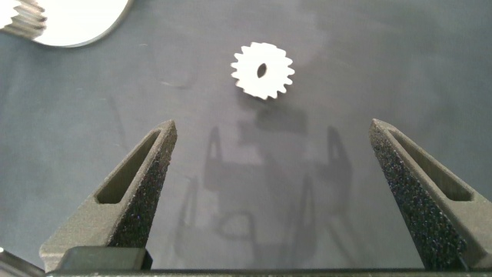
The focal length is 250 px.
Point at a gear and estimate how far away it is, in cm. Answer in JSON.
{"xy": [262, 73], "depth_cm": 20.1}
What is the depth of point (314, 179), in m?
0.225
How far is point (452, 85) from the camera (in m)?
0.207
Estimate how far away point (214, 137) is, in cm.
23.0
